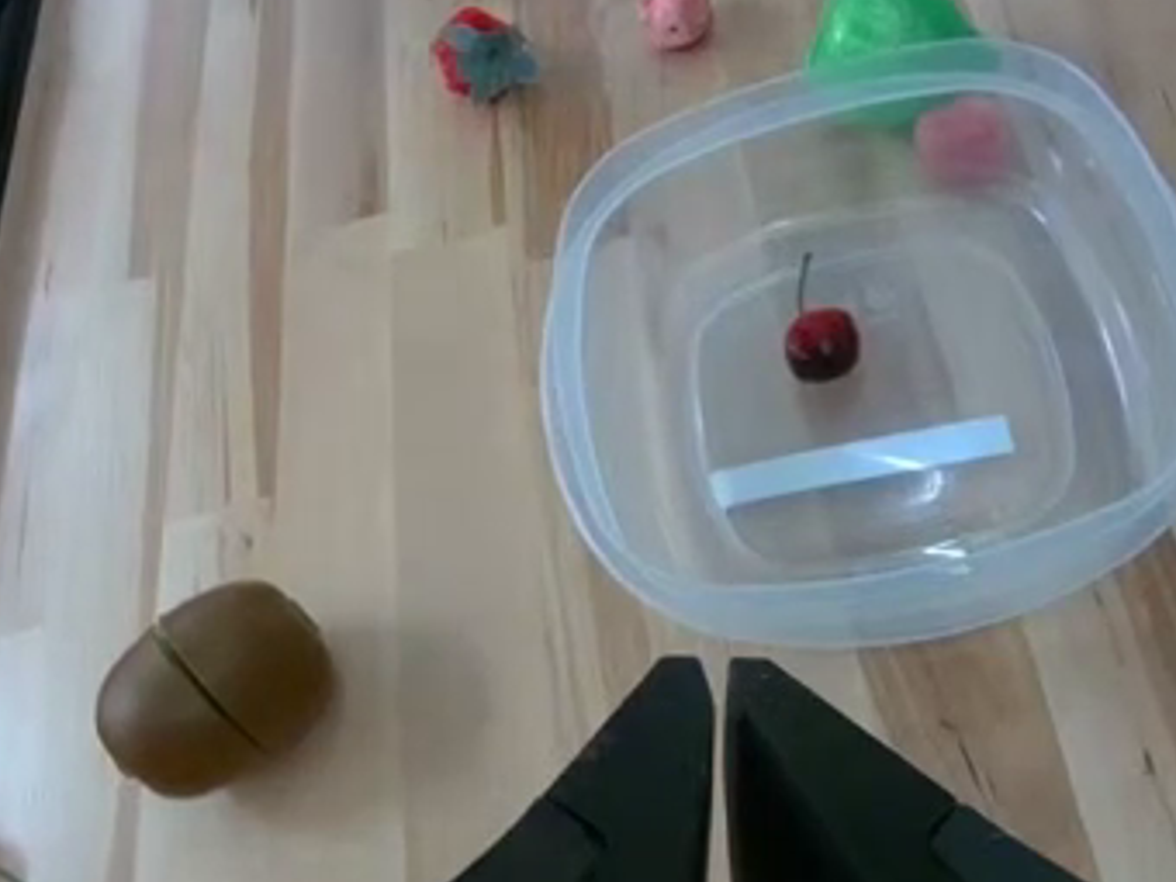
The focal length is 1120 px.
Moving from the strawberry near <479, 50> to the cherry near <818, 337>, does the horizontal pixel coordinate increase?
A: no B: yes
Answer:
B
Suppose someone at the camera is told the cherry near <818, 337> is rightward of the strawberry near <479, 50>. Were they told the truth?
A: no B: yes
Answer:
B
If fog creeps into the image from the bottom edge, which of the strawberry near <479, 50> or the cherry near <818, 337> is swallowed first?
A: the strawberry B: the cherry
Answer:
B
